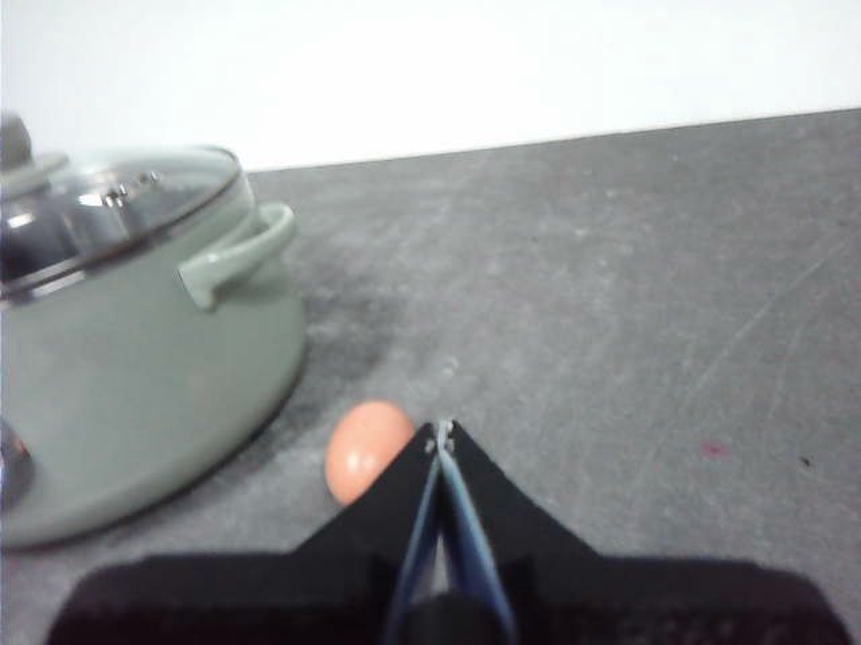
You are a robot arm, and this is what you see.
Prompt: How much lateral travel brings the tool tip in line with the pot at [154, 325] (metres)? Digits only. Count right as positive.
Response: -0.130

Prompt: Along the gripper's pointing direction, would the egg at [374, 430] lie beyond a 0.06 m advance?
Response: yes

Prompt: Checking alignment with the egg at [374, 430]: does the arm go left or right?
Response: left

